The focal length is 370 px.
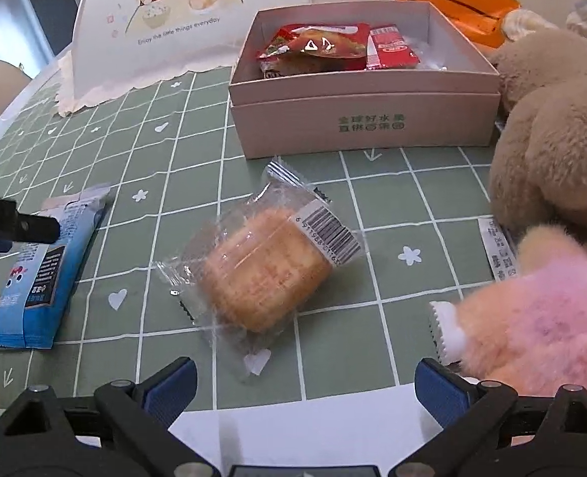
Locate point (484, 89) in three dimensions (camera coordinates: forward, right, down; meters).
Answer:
(0.231, 0.135, -0.111)

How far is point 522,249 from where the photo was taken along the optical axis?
0.165m

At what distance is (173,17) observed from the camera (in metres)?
0.421

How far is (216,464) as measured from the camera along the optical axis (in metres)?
0.156

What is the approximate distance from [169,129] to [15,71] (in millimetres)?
1089

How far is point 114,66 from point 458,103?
17.46 inches

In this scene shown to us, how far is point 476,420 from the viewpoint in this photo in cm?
6.7

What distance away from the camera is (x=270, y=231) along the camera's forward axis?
19.3 centimetres

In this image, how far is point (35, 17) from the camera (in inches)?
85.40

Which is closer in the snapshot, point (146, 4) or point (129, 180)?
point (129, 180)

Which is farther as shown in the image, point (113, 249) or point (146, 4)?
point (146, 4)

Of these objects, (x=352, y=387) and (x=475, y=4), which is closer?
(x=352, y=387)

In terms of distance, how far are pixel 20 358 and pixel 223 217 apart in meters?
0.185

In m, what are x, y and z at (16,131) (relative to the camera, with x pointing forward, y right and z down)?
(0.481, -0.456, -0.190)

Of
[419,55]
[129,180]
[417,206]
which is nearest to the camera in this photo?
[417,206]

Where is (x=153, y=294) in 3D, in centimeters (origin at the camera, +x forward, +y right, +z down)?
(22.7, -9.0, 3.4)

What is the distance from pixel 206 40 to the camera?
428mm

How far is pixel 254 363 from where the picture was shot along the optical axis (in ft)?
0.618

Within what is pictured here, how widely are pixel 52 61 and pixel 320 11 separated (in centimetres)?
79.1

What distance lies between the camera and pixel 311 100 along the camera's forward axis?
0.821 ft

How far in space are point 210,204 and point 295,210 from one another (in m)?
0.095

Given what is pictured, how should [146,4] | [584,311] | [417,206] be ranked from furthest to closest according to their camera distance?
[146,4] > [417,206] > [584,311]

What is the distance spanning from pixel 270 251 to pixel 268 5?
0.376 m
